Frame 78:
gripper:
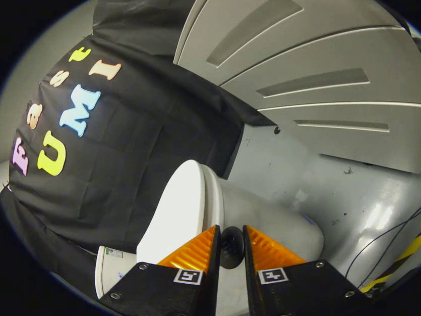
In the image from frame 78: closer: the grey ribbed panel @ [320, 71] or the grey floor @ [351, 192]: the grey ribbed panel
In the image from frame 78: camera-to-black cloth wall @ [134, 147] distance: 1005 millimetres
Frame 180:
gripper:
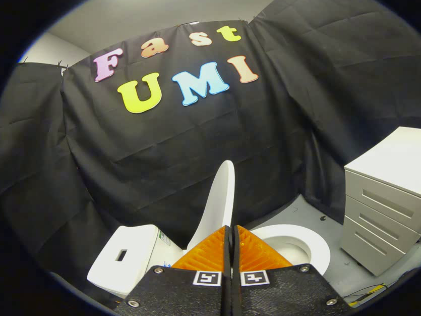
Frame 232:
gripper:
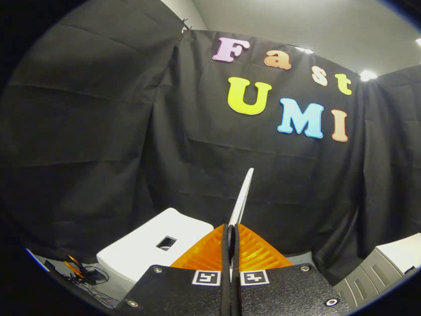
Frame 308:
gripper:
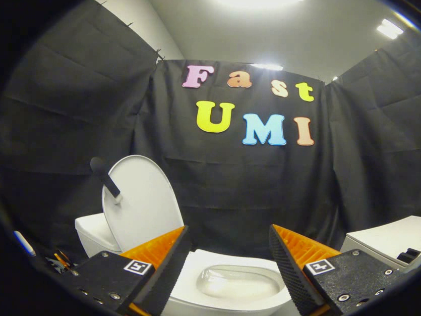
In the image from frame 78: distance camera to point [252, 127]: 1036 millimetres
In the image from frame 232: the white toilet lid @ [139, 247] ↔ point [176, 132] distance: 865 millimetres
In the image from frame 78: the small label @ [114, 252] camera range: 399 millimetres
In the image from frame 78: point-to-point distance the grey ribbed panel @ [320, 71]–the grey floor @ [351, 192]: 424 millimetres
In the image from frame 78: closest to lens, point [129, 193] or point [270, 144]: point [270, 144]
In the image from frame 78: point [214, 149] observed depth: 1146 millimetres
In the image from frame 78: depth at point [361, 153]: 269 millimetres
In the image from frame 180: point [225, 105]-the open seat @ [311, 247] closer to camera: the open seat @ [311, 247]
